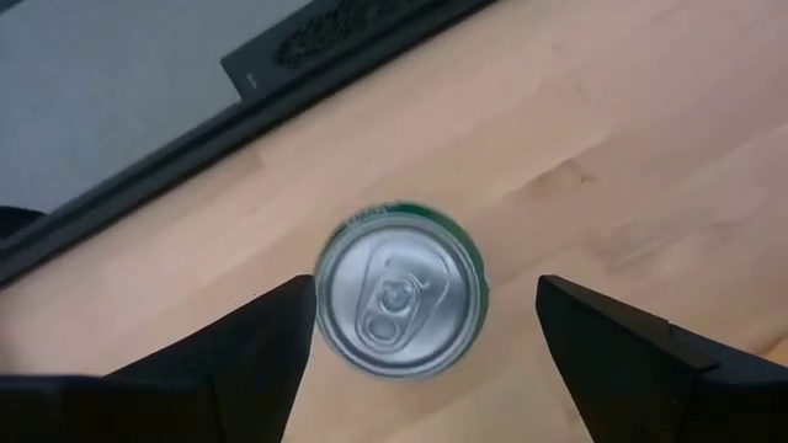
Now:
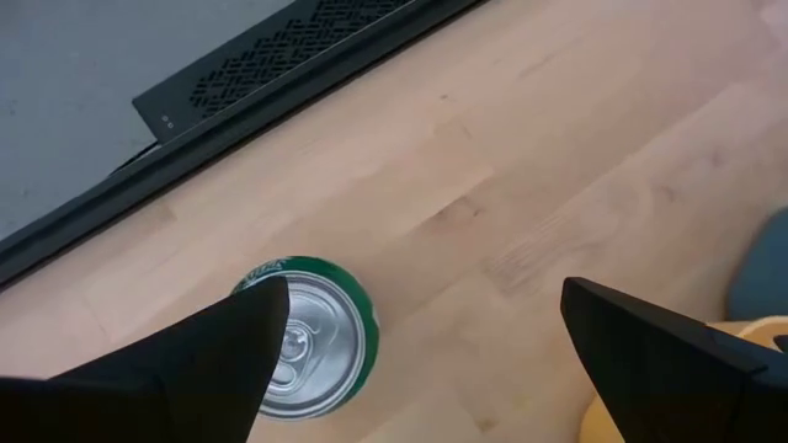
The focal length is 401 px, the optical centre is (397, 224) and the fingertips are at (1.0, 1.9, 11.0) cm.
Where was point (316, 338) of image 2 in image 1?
[423, 292]
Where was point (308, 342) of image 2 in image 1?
[415, 296]
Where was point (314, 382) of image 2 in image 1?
[419, 341]
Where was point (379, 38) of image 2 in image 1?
out of view
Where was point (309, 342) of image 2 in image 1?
[416, 296]
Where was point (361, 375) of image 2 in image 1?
[472, 337]
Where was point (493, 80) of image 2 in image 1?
[615, 28]
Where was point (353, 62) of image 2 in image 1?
[451, 8]
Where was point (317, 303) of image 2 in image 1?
[426, 254]
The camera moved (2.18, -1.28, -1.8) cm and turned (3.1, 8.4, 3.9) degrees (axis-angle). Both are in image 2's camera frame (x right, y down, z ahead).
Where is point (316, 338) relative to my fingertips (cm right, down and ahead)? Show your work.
Match in image 1: (423, 292)
Lens distortion: small
Corrected for the turn = (423, 292) rotated by (-3.1, -8.4, -3.9) degrees = (369, 315)
Shift in x = 369 - 316 = 53 px
Pixels from centre = 369 - 397 = -28 px
Depth = (focal length × move right - pixels from centre × move ahead) / shift = (401 × 2.18 - (-28) × (-1.8)) / 53 = (874.18 - 50.4) / 53 = 823.78 / 53 = 15.5 cm
Right of the camera = (x - centre x) × depth / focal length = (316 - 397) × 15.5 / 401 = -3.1 cm
Down from the camera = (y - centre y) × depth / focal length = (338 - 224) × 15.5 / 401 = 4.4 cm
Offset = (right, down, depth) - fingertips = (-3.1, 4.4, 15.5) - (1.0, 1.9, 11.0) = (-4.1, 2.5, 4.5) cm
Between the fingers? no
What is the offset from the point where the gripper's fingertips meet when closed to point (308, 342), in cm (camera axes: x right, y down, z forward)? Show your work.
Match in image 1: (415, 296)
Lens distortion: small
Corrected for the turn = (415, 296) rotated by (-3.1, -8.4, -3.9) degrees = (362, 320)
Shift in x = 362 - 308 = 54 px
Pixels from centre = 362 - 397 = -35 px
Depth = (focal length × move right - pixels from centre × move ahead) / shift = (401 × 2.18 - (-35) × (-1.8)) / 54 = (874.18 - 63) / 54 = 811.18 / 54 = 15.0 cm
Right of the camera = (x - centre x) × depth / focal length = (308 - 397) × 15.0 / 401 = -3.3 cm
Down from the camera = (y - centre y) × depth / focal length = (342 - 224) × 15.0 / 401 = 4.4 cm
Offset = (right, down, depth) - fingertips = (-3.3, 4.4, 15.0) - (1.0, 1.9, 11.0) = (-4.3, 2.5, 4.0) cm
Between the fingers? no
